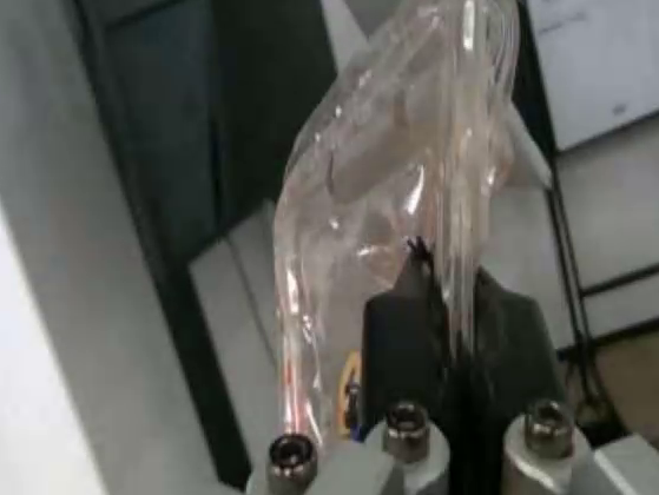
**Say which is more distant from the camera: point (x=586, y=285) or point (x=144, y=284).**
point (x=586, y=285)

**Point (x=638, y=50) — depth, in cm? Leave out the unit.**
250

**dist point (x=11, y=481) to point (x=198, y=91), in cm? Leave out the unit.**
46

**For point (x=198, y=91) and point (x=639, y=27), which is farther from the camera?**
point (x=639, y=27)

